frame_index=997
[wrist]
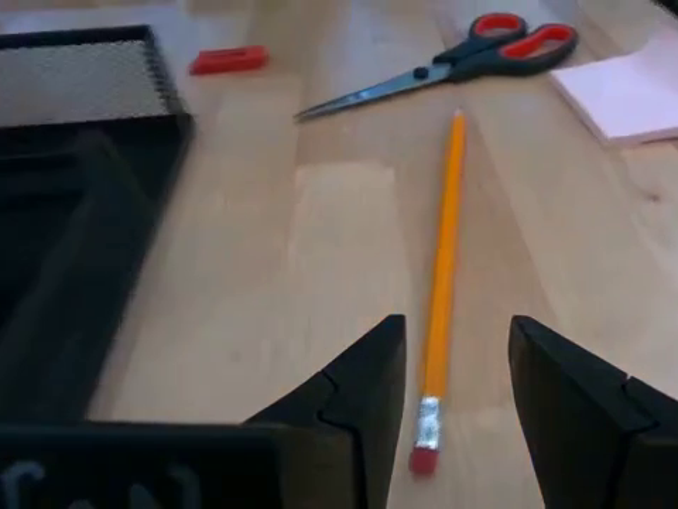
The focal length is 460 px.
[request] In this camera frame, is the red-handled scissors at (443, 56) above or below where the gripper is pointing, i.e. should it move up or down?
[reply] up
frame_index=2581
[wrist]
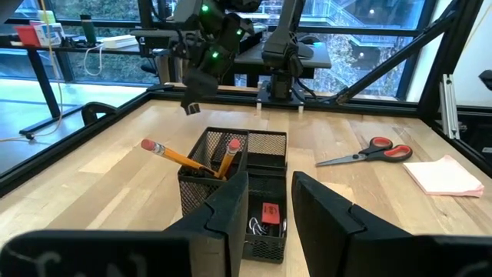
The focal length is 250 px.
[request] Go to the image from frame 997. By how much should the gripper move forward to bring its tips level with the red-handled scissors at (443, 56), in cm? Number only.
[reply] 21.0
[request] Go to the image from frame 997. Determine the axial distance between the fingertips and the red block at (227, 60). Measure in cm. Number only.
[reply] 21.9
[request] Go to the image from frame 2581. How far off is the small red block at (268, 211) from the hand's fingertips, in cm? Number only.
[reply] 21.7
